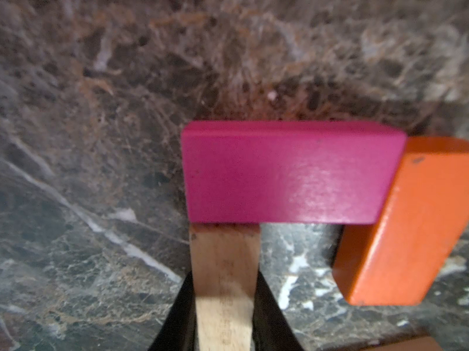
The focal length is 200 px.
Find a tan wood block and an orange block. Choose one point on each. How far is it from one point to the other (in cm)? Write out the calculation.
Tan wood block: pixel (224, 288), depth ~ 7.6 cm
Orange block: pixel (414, 221), depth ~ 6.2 cm
Gap in the image plane ~ 6.6 cm
Depth gap = 7.6 - 6.2 = 1.4 cm
Straight-line distance = sqrt(gap in the image plane**2 + depth gap**2) = sqrt(6.6**2 + 1.4**2) = 6.7 cm
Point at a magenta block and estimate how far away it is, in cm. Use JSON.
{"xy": [288, 173], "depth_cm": 5.7}
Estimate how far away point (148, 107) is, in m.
0.065
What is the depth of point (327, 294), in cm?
9.8
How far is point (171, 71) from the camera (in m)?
0.061
